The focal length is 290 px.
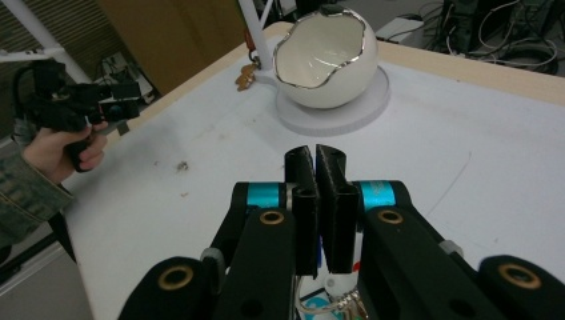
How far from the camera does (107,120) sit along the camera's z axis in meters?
0.365

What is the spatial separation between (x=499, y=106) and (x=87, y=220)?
1.813 feet

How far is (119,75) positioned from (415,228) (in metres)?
2.271

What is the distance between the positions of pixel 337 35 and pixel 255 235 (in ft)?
1.259

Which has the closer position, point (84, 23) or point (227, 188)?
point (227, 188)

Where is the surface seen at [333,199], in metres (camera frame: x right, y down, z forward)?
(0.014, 0.011, 0.081)

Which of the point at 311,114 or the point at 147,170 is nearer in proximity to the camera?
the point at 311,114

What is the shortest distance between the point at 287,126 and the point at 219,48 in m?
1.711

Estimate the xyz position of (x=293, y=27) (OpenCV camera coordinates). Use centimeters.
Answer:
(1.6, -18.4, 40.2)

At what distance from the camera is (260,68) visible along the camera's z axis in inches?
20.52

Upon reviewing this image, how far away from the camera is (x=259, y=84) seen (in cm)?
51.3

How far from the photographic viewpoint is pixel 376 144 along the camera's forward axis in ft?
1.152

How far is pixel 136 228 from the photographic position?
366 mm

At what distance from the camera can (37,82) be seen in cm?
33.9

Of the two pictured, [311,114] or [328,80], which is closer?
[328,80]

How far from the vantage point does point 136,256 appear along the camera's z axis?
1.106 ft

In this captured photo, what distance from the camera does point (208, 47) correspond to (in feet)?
6.142
